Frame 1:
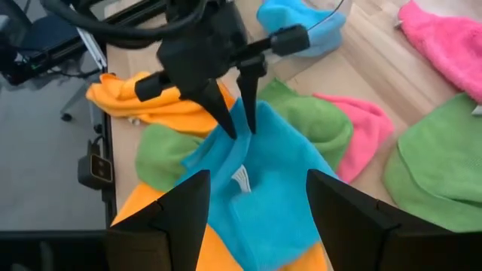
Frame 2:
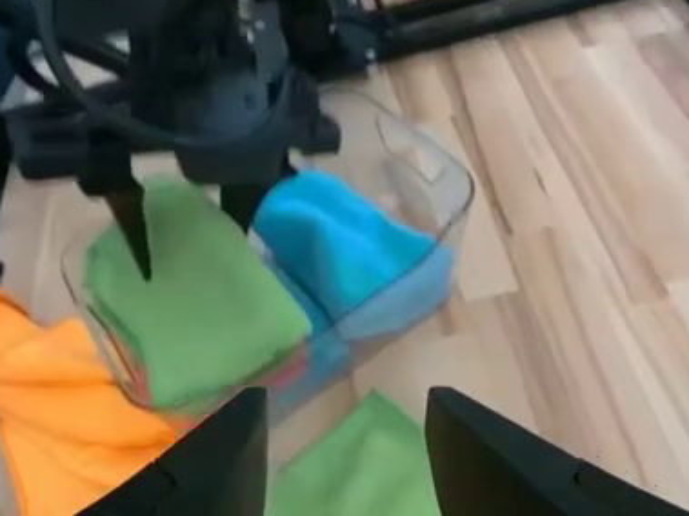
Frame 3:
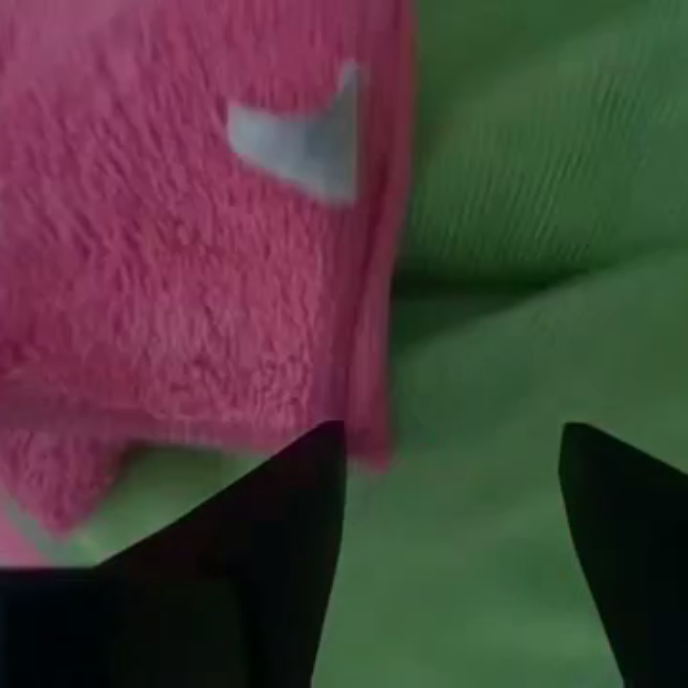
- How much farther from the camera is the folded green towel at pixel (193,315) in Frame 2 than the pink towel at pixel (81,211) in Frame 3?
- 22.8 centimeters
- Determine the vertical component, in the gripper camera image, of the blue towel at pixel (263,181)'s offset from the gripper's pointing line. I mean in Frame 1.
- 9.7 centimeters down
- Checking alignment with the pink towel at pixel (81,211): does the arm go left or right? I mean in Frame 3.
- Left
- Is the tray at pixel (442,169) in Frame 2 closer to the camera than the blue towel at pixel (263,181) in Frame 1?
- Nope
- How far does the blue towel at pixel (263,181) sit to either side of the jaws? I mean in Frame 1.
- 1.9 centimeters to the right
